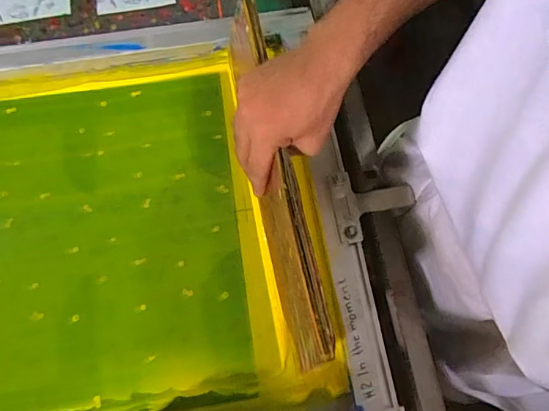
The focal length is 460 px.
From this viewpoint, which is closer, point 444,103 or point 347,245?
point 444,103

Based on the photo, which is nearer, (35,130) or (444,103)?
(444,103)

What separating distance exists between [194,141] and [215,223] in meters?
0.111

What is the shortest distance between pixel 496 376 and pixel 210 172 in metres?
0.384

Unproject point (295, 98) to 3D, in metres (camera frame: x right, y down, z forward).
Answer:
(0.018, -0.093, 0.393)

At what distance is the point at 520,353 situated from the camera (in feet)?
1.040

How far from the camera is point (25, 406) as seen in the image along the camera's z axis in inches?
17.99

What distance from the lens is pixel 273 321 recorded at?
490mm

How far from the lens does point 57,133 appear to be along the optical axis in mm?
568

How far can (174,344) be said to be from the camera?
478mm

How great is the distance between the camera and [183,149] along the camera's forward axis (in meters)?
0.560

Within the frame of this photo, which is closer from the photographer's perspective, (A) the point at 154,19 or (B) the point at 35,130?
(B) the point at 35,130

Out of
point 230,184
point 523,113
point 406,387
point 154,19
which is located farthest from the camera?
point 154,19

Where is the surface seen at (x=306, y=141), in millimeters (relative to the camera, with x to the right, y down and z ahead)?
(30, -58, 415)

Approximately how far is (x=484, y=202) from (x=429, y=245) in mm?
151

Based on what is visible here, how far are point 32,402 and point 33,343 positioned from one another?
0.057m

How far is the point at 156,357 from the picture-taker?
473 millimetres

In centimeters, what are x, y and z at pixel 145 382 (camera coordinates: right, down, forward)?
(-13.1, 17.9, 46.5)

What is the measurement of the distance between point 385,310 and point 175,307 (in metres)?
0.223

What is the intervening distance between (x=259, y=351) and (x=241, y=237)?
12.7 cm

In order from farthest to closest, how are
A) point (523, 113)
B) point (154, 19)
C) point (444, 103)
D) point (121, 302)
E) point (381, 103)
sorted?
point (381, 103) > point (154, 19) > point (121, 302) > point (444, 103) > point (523, 113)

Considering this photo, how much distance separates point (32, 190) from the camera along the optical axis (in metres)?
0.544

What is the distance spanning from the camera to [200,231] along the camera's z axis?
0.522 m
